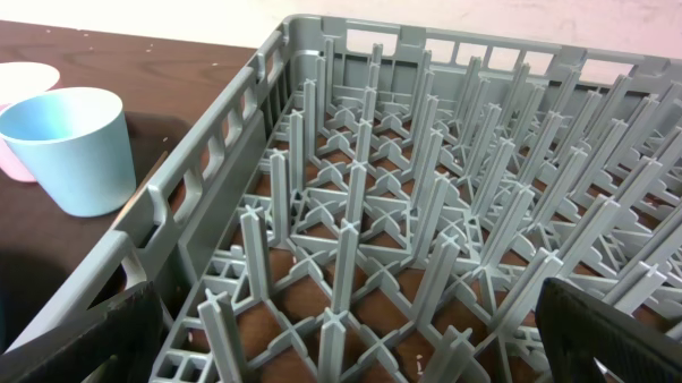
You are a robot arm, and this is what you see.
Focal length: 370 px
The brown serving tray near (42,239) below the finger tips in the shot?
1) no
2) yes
1) no
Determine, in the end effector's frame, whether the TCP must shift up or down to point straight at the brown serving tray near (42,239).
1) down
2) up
1) down
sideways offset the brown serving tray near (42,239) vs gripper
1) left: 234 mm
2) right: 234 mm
1) left: 234 mm
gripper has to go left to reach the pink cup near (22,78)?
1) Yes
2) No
1) Yes
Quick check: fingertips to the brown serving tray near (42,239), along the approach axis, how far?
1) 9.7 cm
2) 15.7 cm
2) 15.7 cm
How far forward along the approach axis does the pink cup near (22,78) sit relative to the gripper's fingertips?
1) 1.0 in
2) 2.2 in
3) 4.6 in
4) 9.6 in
4) 9.6 in
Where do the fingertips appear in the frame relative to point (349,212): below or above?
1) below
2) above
1) below
